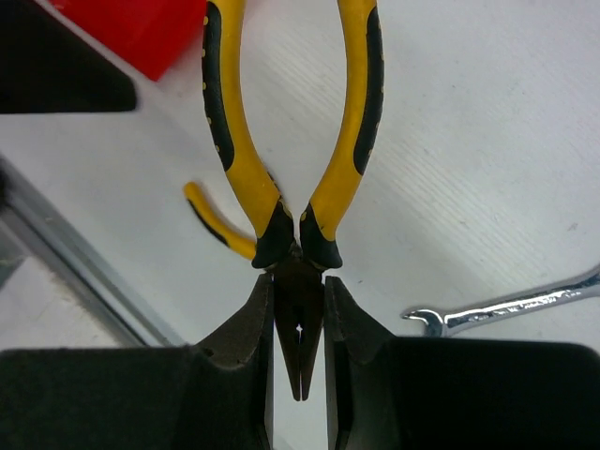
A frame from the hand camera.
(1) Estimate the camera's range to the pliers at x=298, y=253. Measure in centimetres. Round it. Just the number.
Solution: 13
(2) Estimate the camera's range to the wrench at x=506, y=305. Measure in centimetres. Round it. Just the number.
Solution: 26
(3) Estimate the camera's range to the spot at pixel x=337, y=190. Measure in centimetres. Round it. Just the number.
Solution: 12
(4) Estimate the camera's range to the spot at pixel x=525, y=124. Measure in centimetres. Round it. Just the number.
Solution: 25
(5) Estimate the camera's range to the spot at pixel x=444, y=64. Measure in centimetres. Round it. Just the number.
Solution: 26
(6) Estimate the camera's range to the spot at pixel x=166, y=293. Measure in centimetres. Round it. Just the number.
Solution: 30
